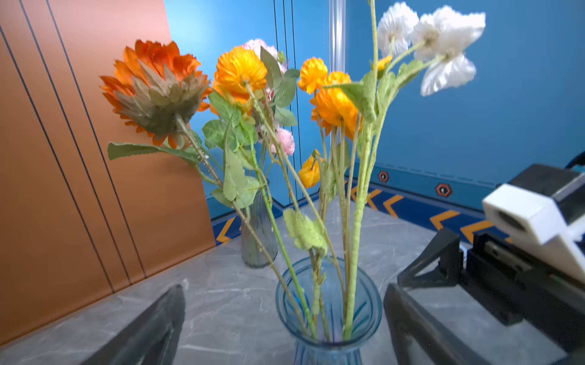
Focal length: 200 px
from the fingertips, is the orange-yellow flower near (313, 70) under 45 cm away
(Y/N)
Y.
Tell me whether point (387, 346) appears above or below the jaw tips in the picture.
Below.
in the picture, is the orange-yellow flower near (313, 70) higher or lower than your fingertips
Higher.
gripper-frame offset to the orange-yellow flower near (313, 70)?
Right by 3.1 cm, up by 8.7 cm, forward by 19.3 cm.
